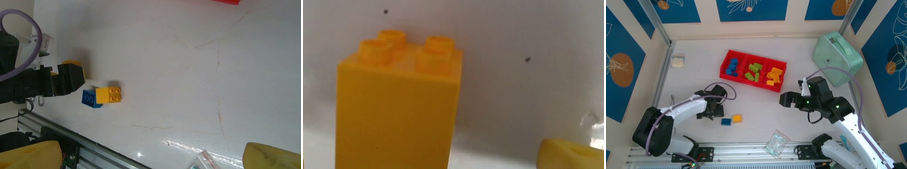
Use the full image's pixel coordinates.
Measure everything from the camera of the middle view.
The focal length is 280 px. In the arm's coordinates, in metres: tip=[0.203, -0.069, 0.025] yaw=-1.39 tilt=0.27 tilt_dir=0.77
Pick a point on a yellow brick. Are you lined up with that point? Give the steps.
Yellow brick: pixel (397, 125)
Where the gripper would land: (418, 154)
Offset right in the image ≈ -0.003 m
Offset up in the image ≈ 0.021 m
Image right, in the arm's axes = (cos(yaw), sin(yaw)) = (cos(-1.39), sin(-1.39)) = (0.180, -0.984)
Image up, in the arm's axes = (-sin(yaw), cos(yaw)) = (0.984, 0.180)
Move = offset right * image right + offset up * image up = -0.003 * (0.180, -0.984) + 0.021 * (0.984, 0.180) = (0.020, 0.007) m
New position = tip + move = (0.203, -0.069) + (0.020, 0.007) = (0.223, -0.062) m
Distance to move = sqrt(0.020^2 + 0.007^2) = 0.021 m
Lined up (within 0.02 m)? 0.021 >= 0.02, so no
